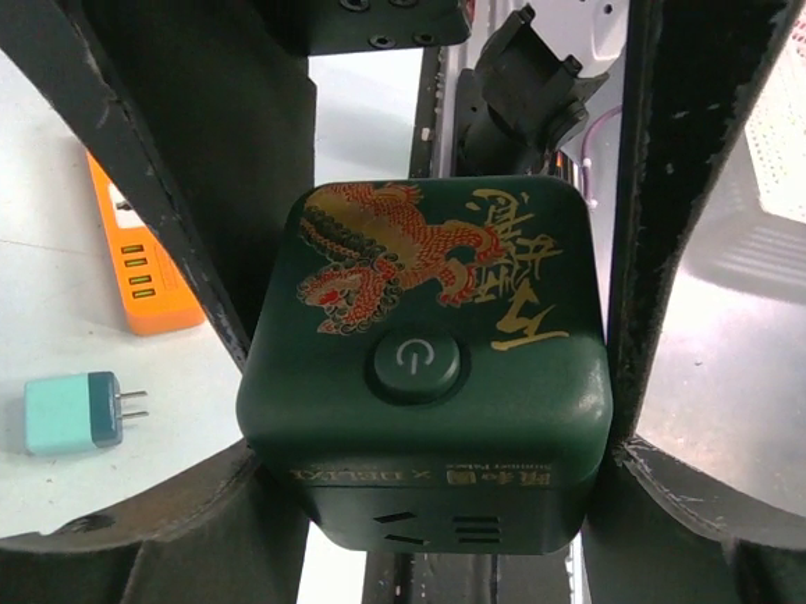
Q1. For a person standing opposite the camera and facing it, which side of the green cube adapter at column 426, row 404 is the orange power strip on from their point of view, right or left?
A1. right

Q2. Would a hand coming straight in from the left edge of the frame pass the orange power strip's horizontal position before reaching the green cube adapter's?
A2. yes

